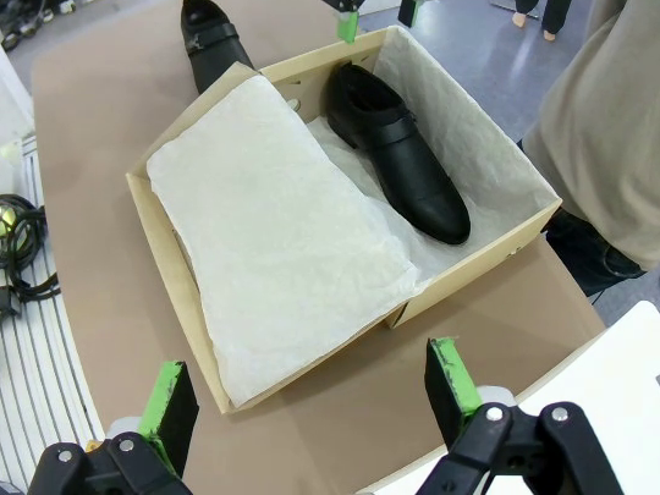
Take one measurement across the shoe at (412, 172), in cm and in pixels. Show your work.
Actual span ~ 27.6 cm
Endpoints: (334, 72), (465, 240)
Span in the image = sqrt((465 - 334)**2 + (240 - 72)**2) = 213 px
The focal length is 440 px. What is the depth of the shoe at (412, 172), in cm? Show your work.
Depth = focal length * actual span / span in the image = 440 * 27.6 / 213 = 57.0 cm
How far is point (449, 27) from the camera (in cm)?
225.4
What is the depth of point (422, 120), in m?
0.592
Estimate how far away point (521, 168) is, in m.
0.469
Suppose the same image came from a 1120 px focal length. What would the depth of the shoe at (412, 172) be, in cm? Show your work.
Depth = focal length * actual span / span in the image = 1120 * 27.6 / 213 = 145.1 cm
